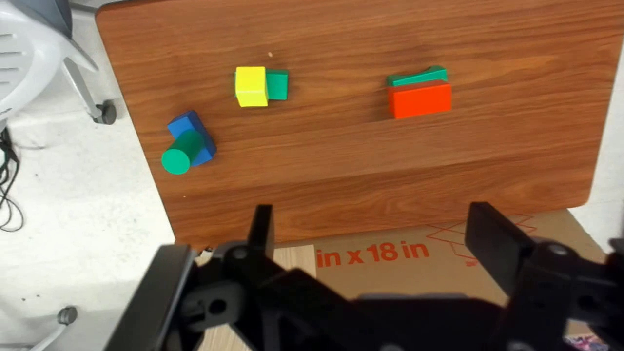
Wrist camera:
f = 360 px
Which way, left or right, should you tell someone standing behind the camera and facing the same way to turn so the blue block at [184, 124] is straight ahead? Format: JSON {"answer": "left"}
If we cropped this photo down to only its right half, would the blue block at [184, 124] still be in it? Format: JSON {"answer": "no"}
